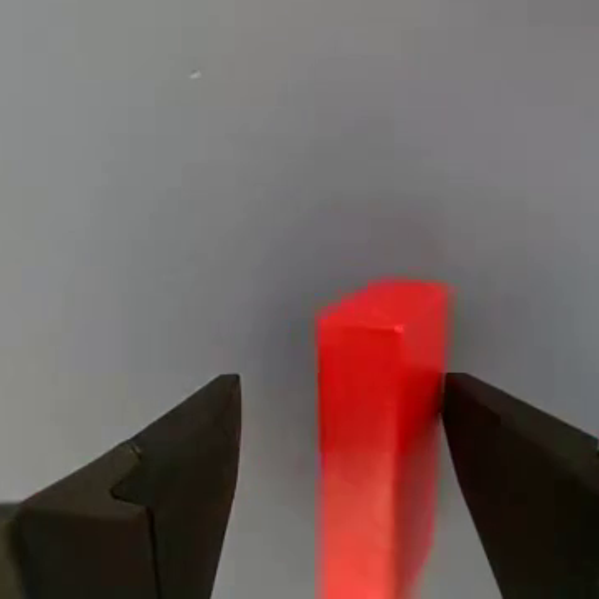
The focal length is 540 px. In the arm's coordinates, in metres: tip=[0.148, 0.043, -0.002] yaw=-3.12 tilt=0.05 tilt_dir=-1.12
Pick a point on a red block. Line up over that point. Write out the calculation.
Red block: at (380, 436)
Where the gripper would land: (343, 392)
Offset right in the image ≈ 0.005 m
Offset up in the image ≈ 0.002 m
Image right, in the arm's axes = (cos(yaw), sin(yaw)) = (cos(-3.12), sin(-3.12)) = (-1.000, -0.022)
Image up, in the arm's axes = (-sin(yaw), cos(yaw)) = (0.022, -1.000)
Move = offset right · image right + offset up · image up = 0.005 · (-1.000, -0.022) + 0.002 · (0.022, -1.000) = (-0.005, -0.002) m
Target = tip + move = (0.148, 0.043) + (-0.005, -0.002) = (0.143, 0.041) m
Length of the move = √((-0.005)² + (-0.002)²) = 0.005 m
Lined up already (within 0.02 m)? 0.005 < 0.02, so yes
